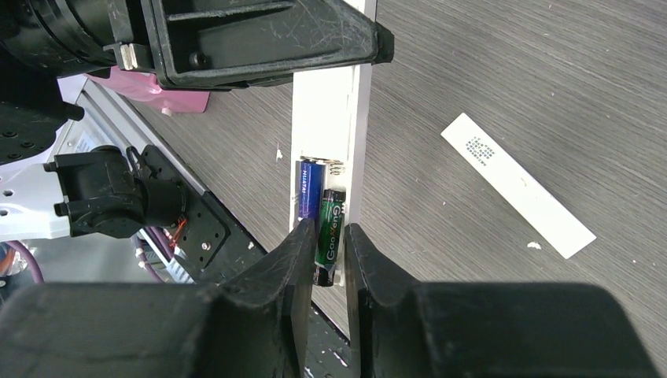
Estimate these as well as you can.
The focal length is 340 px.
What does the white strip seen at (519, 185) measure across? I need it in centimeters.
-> 2.9 cm
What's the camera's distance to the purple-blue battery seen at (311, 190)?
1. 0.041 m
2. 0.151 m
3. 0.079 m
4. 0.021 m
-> 2
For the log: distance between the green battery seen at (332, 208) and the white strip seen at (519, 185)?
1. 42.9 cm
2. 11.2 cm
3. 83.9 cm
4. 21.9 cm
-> 4
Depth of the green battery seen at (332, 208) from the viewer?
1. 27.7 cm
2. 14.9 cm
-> 2
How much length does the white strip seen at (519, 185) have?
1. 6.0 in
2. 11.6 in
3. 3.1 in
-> 1
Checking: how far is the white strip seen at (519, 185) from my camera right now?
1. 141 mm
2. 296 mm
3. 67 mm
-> 2
